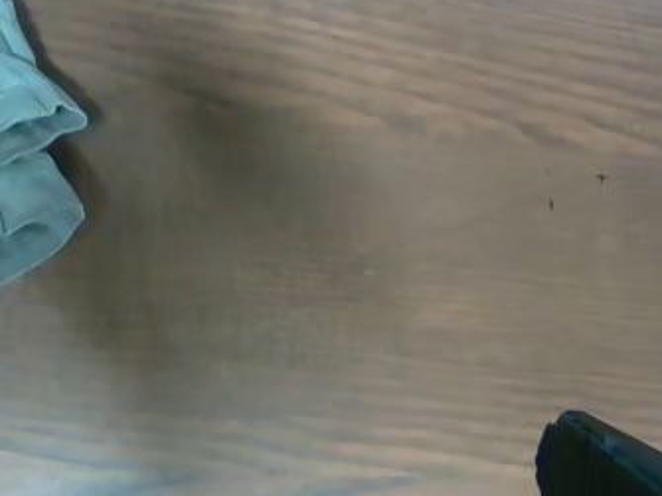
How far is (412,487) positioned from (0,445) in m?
0.190

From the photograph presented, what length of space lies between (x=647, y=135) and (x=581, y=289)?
11.2 cm

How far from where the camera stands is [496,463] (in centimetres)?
33.0

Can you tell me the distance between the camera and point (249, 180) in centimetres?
33.2

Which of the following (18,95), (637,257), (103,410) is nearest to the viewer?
(18,95)

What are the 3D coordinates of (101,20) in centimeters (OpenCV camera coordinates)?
(-12.5, -12.4, 33.2)

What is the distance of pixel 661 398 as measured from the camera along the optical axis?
364 mm

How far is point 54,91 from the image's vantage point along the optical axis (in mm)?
258

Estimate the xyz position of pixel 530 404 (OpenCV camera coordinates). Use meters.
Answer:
(0.098, 0.078, 0.343)

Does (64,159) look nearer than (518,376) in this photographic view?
Yes

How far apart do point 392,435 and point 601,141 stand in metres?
0.215

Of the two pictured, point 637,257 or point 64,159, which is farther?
point 637,257

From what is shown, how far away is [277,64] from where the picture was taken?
0.354 metres

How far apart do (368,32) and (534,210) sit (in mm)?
138

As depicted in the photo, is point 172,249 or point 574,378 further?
point 574,378

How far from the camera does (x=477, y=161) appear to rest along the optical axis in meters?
0.372

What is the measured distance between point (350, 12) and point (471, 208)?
133 millimetres

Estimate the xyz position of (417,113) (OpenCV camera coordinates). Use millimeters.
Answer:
(47, -76, 369)

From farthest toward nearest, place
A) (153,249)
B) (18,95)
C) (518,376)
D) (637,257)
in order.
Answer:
(637,257) > (518,376) > (153,249) > (18,95)

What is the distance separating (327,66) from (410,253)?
0.377 feet

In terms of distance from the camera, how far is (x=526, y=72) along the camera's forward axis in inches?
15.61

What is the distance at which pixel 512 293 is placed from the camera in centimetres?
35.6

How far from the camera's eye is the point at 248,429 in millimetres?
300
